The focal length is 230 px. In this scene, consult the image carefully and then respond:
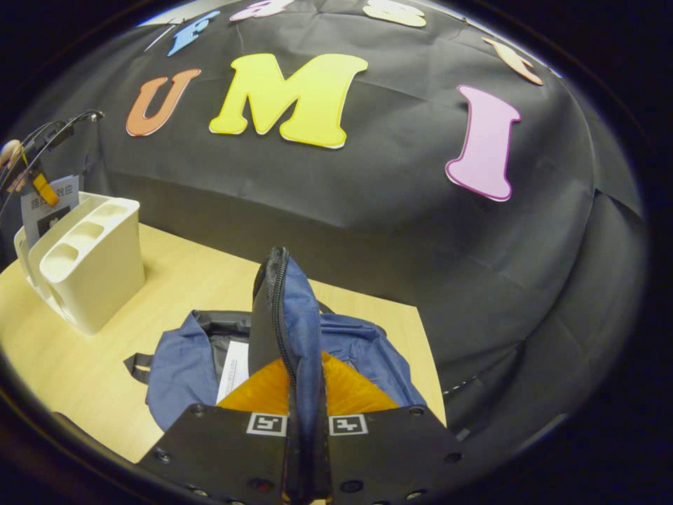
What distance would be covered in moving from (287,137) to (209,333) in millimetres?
465

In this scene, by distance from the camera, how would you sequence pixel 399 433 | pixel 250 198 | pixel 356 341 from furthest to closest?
pixel 250 198
pixel 356 341
pixel 399 433

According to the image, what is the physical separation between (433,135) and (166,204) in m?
0.719

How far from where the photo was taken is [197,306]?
371 millimetres

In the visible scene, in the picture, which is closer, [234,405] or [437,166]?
[234,405]

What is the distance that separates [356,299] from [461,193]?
1.221ft

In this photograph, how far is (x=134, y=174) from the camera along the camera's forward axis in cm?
48.9

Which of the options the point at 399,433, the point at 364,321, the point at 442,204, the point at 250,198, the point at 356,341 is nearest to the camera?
the point at 399,433

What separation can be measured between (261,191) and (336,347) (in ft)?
1.309

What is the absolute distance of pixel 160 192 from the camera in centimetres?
52.0

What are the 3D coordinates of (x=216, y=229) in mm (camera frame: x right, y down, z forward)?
(-314, -76, 552)

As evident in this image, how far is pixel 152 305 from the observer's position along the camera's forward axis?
32.2cm

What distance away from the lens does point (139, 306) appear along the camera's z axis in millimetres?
304

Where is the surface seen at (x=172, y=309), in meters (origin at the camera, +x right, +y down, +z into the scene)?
(-0.301, 0.115, 0.337)

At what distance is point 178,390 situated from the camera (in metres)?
0.194

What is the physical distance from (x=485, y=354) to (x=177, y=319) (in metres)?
0.797

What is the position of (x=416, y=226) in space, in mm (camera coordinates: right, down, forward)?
(169, -65, 467)

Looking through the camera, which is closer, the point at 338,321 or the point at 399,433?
the point at 399,433

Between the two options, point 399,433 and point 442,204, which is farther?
point 442,204

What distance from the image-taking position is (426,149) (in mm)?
399

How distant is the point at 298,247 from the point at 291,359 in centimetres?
44.0

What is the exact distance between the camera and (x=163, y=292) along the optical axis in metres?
0.366

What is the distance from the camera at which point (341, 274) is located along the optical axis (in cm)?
56.3
